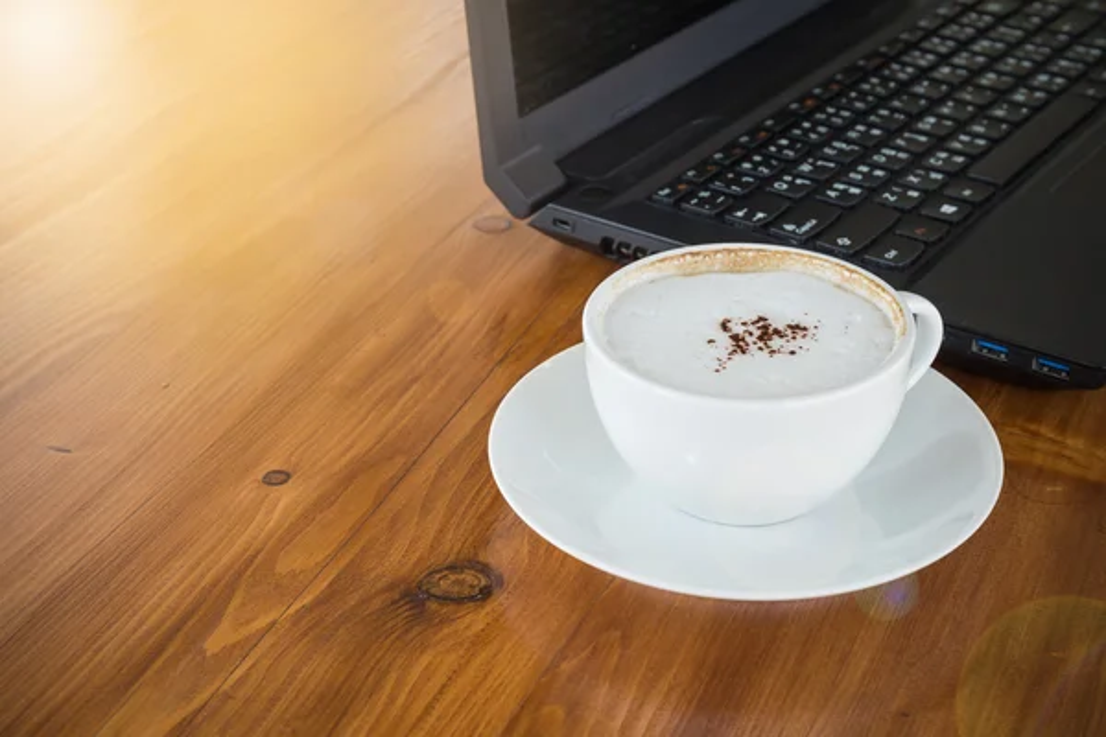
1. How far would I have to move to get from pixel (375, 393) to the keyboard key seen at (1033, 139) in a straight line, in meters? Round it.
About 0.33 meters, straight-line.
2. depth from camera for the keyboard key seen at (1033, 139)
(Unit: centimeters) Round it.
The camera is 87 centimeters from the keyboard key seen at (1033, 139).
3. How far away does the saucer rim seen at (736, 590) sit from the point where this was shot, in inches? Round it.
The camera is 23 inches from the saucer rim seen at (736, 590).
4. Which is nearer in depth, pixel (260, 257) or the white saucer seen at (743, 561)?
The white saucer seen at (743, 561) is nearer.
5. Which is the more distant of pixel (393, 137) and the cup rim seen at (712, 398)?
Pixel (393, 137) is further.
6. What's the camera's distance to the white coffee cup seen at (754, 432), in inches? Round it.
Its depth is about 23 inches.
